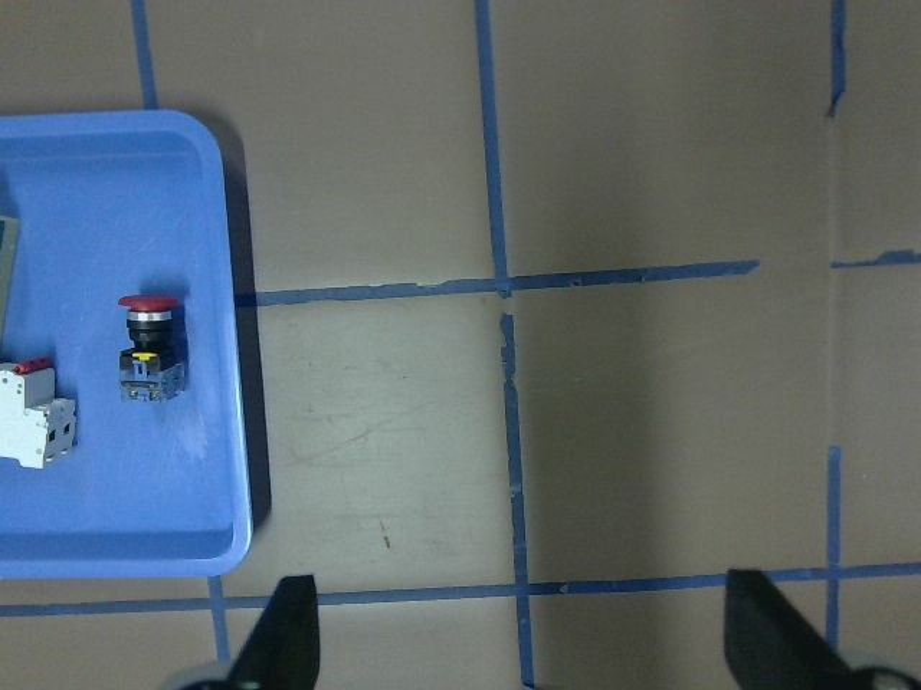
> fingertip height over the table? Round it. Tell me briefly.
I'd estimate 34 cm.
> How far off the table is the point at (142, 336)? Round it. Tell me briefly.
Its height is 3 cm.
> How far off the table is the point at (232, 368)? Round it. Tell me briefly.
Its height is 3 cm.
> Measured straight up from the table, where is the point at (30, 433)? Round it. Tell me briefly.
It's 3 cm up.
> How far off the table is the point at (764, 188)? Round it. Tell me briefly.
It's 0 cm up.
